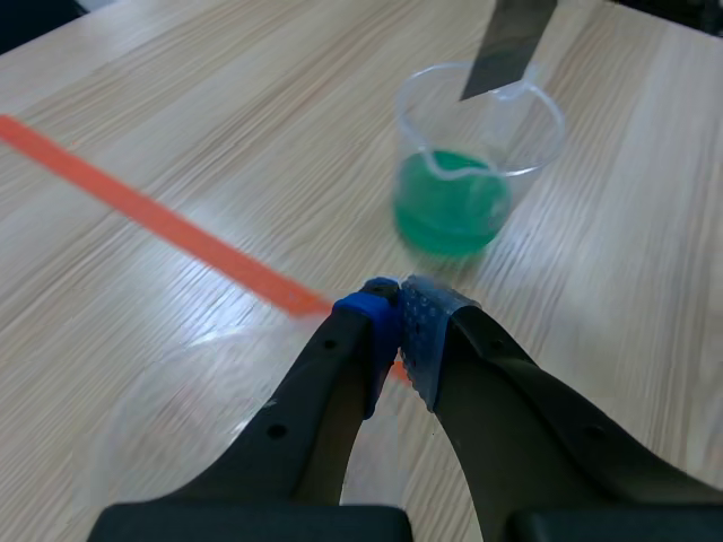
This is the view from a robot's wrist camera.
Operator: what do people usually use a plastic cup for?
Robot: it's normally used for holding drinks or other liquids.
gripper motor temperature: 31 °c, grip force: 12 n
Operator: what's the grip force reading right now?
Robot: 12 n
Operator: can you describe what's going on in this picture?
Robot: a black gripper with blue fingertips is held over a light wood-grain surface with a strip of orange tape on it. beyond the gripper there's a clear plastic cup with something green in the bottom, and a flat grey piece reaches down over the cup's rim. a round, see-through shape also shows faintly on the left.
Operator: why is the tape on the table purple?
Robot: the tape isn't purple, it's orange-red.
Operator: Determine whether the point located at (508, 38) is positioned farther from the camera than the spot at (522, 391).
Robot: yep
